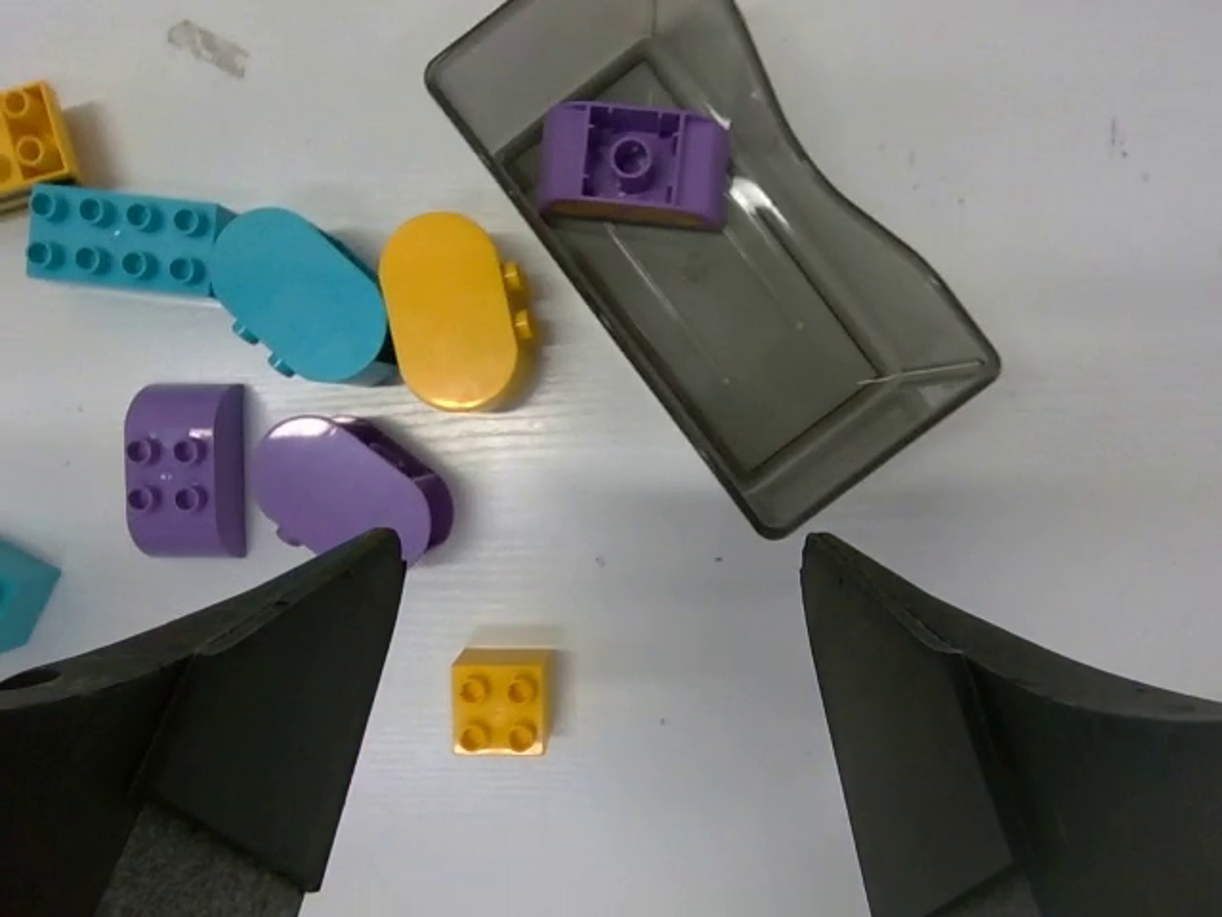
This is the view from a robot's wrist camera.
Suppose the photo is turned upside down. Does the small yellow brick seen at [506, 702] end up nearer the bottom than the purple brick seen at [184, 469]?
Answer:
no
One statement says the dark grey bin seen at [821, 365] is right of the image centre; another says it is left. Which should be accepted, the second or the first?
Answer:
the first
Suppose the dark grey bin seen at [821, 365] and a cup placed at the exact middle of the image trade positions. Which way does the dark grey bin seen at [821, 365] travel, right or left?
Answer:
left
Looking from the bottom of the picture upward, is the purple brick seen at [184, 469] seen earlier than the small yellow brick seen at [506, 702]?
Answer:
no
